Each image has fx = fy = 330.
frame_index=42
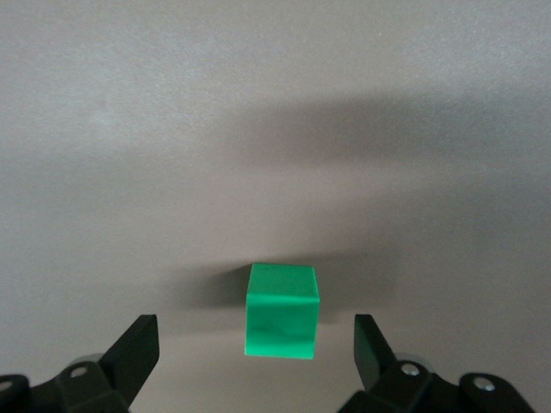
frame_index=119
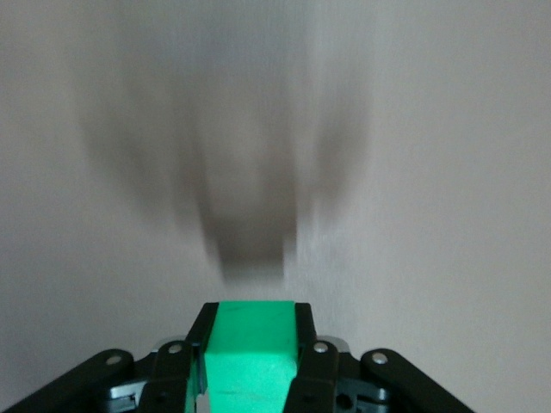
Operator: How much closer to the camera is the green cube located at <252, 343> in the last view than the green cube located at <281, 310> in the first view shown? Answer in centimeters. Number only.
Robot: 3.3
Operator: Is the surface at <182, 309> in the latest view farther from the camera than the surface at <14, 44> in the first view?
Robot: yep
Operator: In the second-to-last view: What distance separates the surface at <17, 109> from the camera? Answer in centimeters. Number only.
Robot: 17.4
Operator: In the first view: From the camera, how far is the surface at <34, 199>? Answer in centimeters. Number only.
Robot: 18.7
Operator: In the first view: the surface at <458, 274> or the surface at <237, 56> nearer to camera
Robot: surface at <237, 56>
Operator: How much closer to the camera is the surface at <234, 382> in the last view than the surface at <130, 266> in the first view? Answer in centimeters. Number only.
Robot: 7.3
